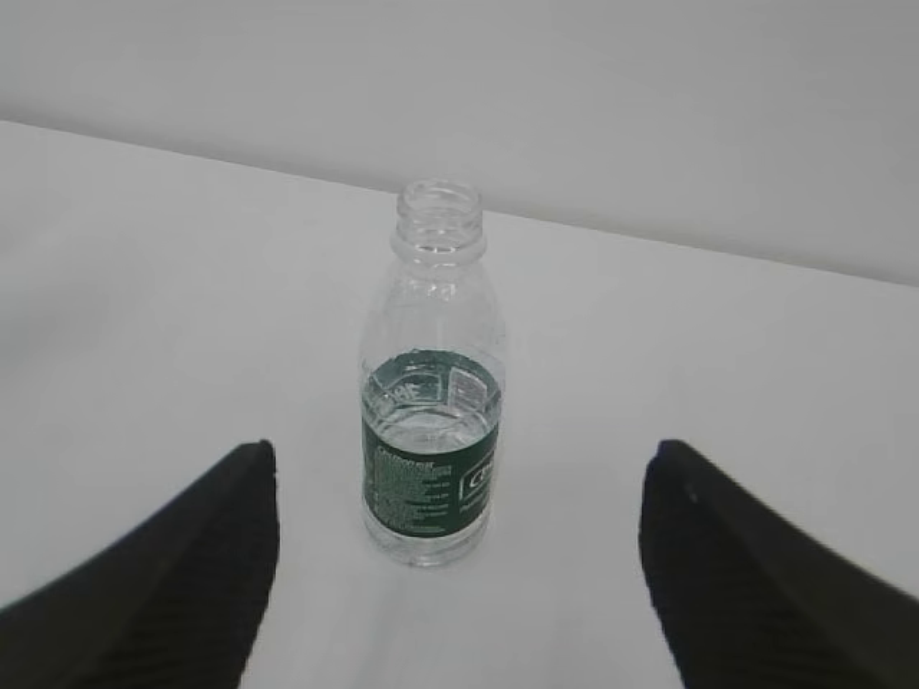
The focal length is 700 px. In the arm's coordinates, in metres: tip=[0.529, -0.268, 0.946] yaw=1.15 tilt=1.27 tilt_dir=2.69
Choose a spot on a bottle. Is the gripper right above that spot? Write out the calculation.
Bottle: at (432, 447)
Where the gripper would land: below the picture
Gap right in the picture ≈ 0.004 m
Gap up in the picture ≈ 0.096 m
Picture right, in the arm's axes = (cos(yaw), sin(yaw)) = (cos(1.15), sin(1.15)) = (0.408, 0.913)
Picture up, in the arm's axes = (-sin(yaw), cos(yaw)) = (-0.913, 0.408)
Move = gap right × picture right + gap up × picture up = 0.004 × (0.408, 0.913) + 0.096 × (-0.913, 0.408) = (-0.086, 0.043) m
New position = tip + move = (0.529, -0.268) + (-0.086, 0.043) = (0.443, -0.225) m
Length of the move = √((-0.086)² + 0.043²) = 0.096 m
Lined up (within 0.02 m)? 0.096 ≥ 0.02, so no
